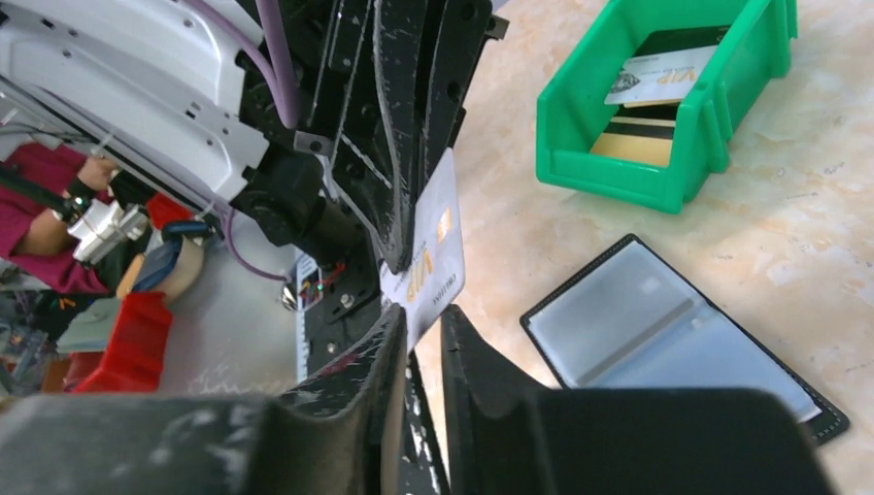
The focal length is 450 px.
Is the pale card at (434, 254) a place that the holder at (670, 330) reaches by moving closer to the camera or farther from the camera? closer
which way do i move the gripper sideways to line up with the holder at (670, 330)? right
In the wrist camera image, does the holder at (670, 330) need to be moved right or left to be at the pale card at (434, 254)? left
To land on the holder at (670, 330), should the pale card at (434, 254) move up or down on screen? down
